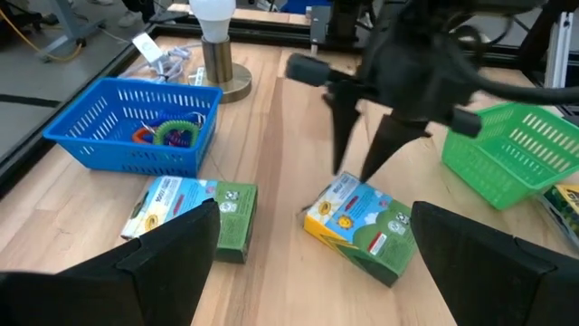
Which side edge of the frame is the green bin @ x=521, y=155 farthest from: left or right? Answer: Left.
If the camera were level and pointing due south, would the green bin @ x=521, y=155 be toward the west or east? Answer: West.
